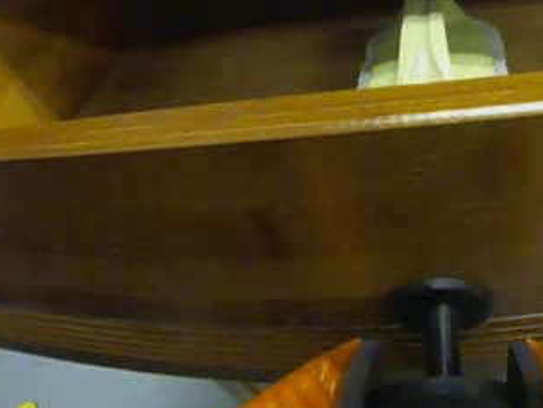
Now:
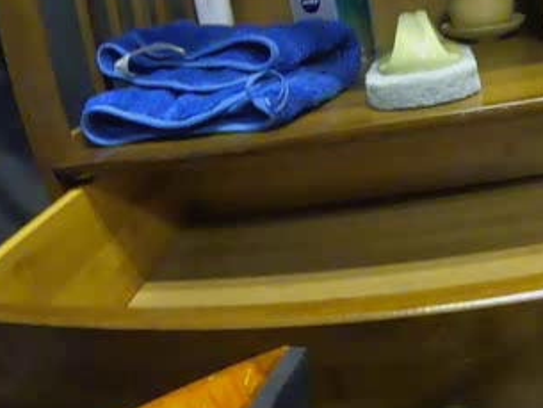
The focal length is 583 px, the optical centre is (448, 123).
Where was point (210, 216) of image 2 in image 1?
[145, 38]
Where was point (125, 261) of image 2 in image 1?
[36, 102]
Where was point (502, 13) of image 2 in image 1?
out of view
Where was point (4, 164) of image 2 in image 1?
out of view
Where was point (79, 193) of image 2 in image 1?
out of view
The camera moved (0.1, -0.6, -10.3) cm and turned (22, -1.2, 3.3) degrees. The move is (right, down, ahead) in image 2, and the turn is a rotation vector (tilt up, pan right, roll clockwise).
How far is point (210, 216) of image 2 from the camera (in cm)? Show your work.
Same point in image 1: (145, 38)
Lens distortion: too large to triangulate
Estimated depth: about 49.7 cm
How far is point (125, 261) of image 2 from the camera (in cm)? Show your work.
Same point in image 1: (36, 102)
Lens distortion: too large to triangulate
Estimated depth: about 37.4 cm
